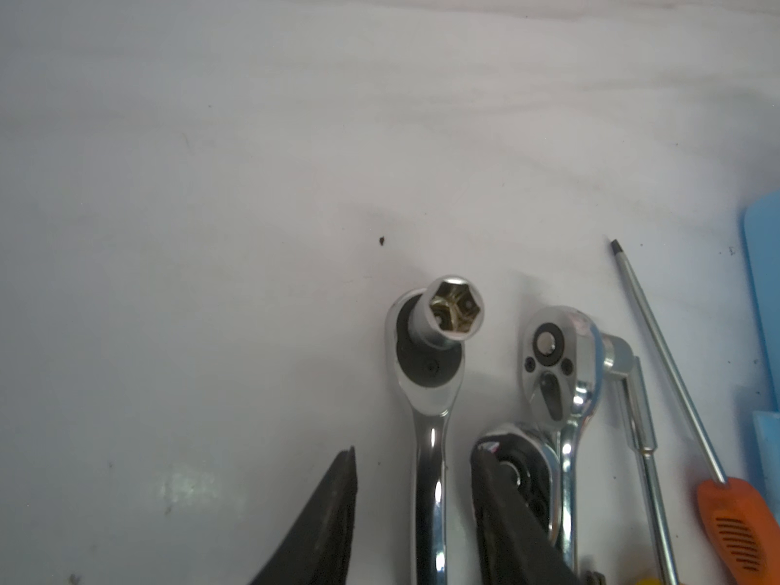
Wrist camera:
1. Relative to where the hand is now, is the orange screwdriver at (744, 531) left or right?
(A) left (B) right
B
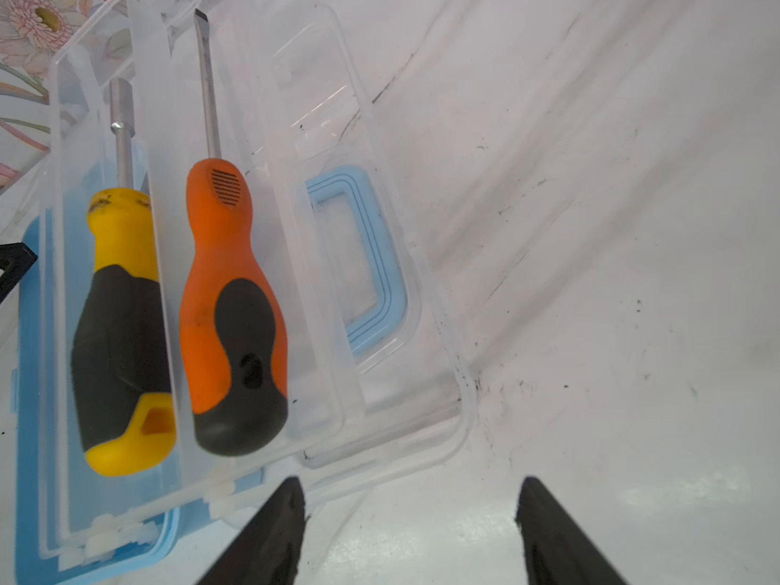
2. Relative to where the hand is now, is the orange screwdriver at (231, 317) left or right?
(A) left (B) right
A
